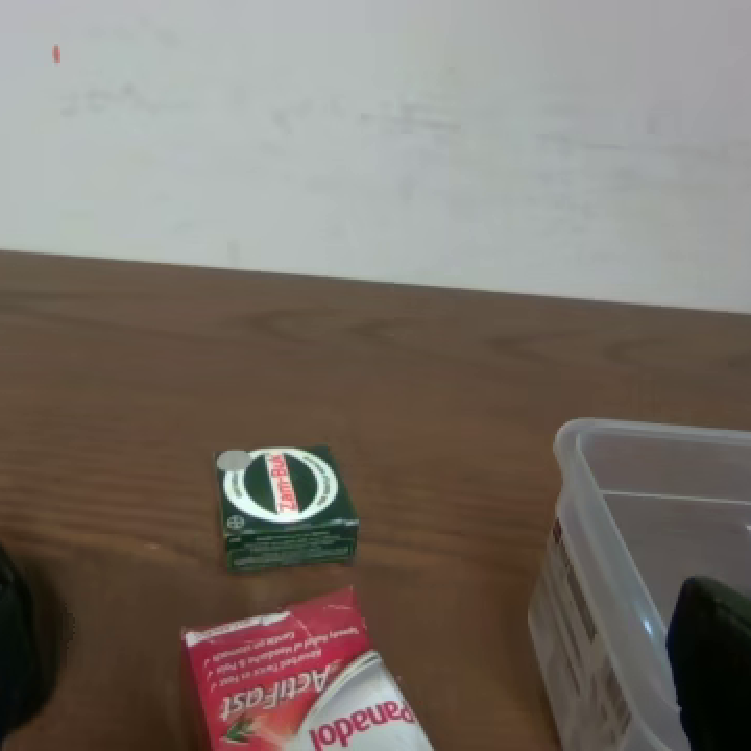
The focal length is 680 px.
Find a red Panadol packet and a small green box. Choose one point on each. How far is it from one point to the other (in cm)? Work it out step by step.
Red Panadol packet: pixel (293, 679), depth ≈ 23.4 cm
Small green box: pixel (288, 512), depth ≈ 31.9 cm
Difference in the image plane ≈ 4.1 cm
Depth difference = 31.9 − 23.4 = 8.5 cm
Straight-line distance = √(difference in the image plane² + depth difference²) = √(4.1² + 8.5²) = 9.4 cm
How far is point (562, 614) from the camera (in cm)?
24.7
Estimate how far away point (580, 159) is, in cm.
56.2
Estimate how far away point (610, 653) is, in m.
0.197
